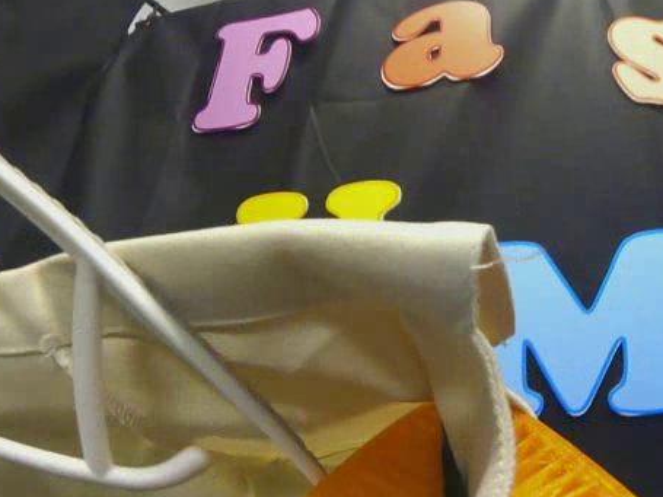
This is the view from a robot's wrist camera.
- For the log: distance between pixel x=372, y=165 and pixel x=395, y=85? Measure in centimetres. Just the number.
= 17.9
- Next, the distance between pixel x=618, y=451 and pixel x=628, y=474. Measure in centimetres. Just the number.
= 4.5
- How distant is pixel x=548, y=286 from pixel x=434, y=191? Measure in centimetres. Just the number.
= 22.7
